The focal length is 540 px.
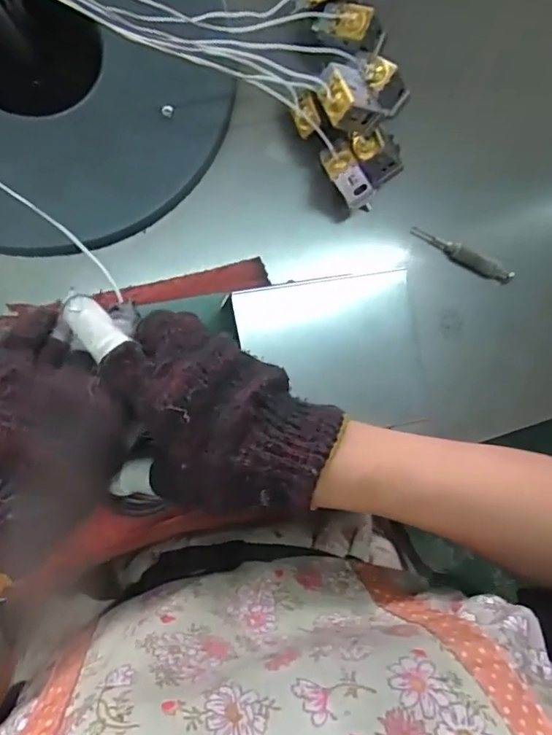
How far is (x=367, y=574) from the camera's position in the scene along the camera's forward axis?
13.27 inches

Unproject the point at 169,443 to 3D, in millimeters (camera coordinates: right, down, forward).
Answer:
(-60, 43, 304)

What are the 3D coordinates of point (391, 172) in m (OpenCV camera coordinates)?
(0.095, -0.161, 0.447)

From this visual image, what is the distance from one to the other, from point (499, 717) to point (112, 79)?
476 millimetres

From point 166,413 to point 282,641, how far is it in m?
0.131

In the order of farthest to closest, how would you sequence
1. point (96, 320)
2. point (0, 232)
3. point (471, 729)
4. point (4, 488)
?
point (0, 232) > point (96, 320) > point (4, 488) > point (471, 729)

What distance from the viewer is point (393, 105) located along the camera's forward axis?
1.449 ft

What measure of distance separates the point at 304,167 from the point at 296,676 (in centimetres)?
39.7

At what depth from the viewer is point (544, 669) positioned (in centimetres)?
24.4

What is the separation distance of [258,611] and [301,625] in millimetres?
24

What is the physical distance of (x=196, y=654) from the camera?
10.00 inches

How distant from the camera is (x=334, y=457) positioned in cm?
30.1

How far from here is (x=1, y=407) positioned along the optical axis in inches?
11.35

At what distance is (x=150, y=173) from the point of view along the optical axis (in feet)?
1.433

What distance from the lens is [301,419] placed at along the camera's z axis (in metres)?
0.307

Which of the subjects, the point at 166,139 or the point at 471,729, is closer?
the point at 471,729

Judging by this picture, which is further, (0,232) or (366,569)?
(0,232)

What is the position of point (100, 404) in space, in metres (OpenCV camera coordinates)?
(-0.100, 0.021, 0.311)

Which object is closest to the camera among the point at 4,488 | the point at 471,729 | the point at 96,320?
the point at 471,729

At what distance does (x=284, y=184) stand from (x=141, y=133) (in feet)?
0.429

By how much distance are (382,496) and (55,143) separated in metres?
0.360

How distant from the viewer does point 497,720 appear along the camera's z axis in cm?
20.0

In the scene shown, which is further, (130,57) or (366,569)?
(130,57)
